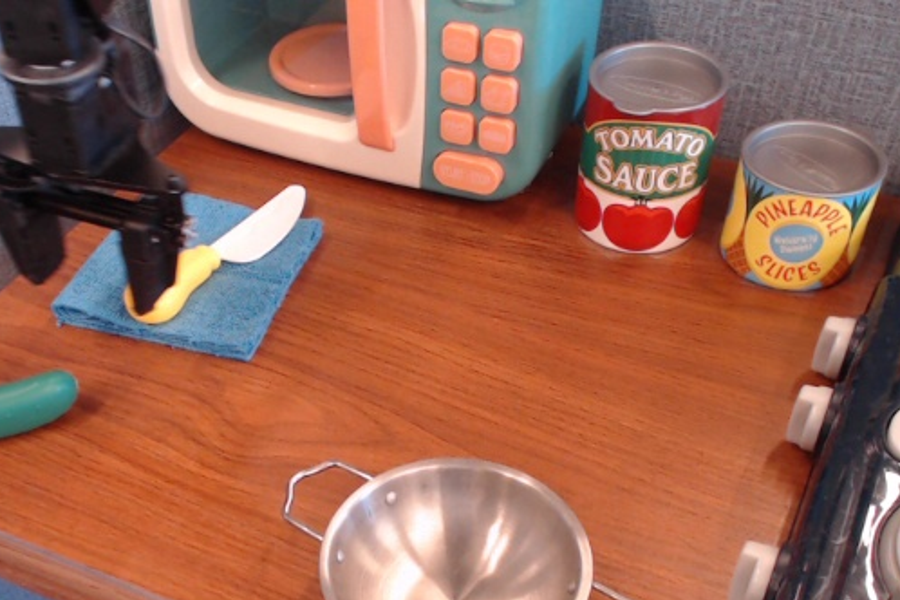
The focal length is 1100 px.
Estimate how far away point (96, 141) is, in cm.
44.4
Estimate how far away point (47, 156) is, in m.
0.444
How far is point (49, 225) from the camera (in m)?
0.499
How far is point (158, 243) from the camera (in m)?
0.460
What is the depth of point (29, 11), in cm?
40.0
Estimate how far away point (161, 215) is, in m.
0.457
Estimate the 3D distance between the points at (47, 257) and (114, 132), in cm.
7.9
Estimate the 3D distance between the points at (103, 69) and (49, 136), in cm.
3.4
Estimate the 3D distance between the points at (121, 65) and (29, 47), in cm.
4.5
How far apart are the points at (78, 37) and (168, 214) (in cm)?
7.6
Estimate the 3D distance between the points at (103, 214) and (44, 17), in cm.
8.7
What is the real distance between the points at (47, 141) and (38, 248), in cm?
6.9
